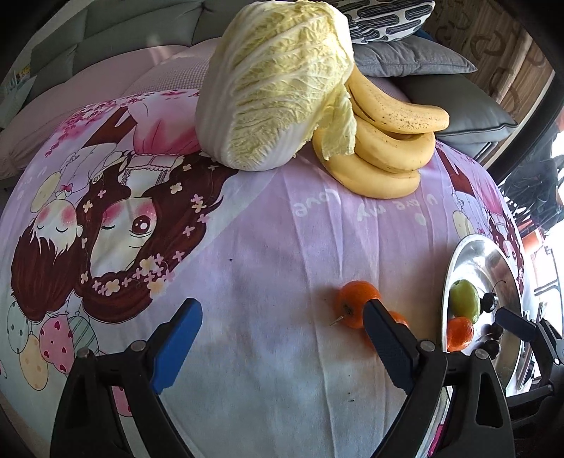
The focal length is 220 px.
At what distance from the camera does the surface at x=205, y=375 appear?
~12.9 centimeters
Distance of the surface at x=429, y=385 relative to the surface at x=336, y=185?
~20.3 centimeters
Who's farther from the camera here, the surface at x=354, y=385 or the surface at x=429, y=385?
The surface at x=354, y=385
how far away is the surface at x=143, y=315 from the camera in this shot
~13.9 centimeters
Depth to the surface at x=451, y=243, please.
~20.9 centimeters
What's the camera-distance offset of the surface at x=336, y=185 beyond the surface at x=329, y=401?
~8.7 centimeters
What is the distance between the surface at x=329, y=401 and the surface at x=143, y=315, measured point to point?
~16.0 centimeters
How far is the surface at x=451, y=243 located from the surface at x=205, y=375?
~29.5 centimeters
